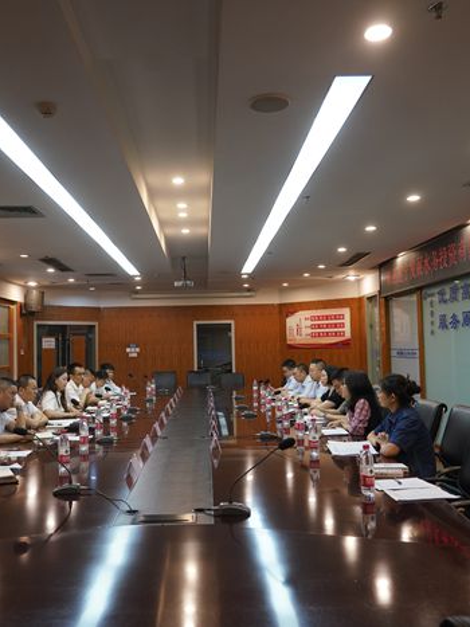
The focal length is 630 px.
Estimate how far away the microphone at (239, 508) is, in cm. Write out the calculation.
Edges: (204, 514), (296, 439)
Real size parallel to the image plane ≈ 49.1 cm
Size in the image = √((296 − 204)² + (514 − 439)²) = 119 px
Distance = focal length × real size / size in the image = 630 × 49.1 / 119 = 259.9 cm
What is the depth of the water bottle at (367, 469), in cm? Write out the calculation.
Edges: (366, 442), (367, 503)
Real size parallel to the image plane ≈ 28.5 cm
Size in the image = √((367 − 366)² + (503 − 442)²) = 61 px
Distance = focal length × real size / size in the image = 630 × 28.5 / 61 = 294.3 cm
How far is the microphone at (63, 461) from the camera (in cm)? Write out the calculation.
Edges: (50, 434), (71, 499)
Real size parallel to the image plane ≈ 32.9 cm
Size in the image = √((71 − 50)² + (499 − 434)²) = 68 px
Distance = focal length × real size / size in the image = 630 × 32.9 / 68 = 304.8 cm
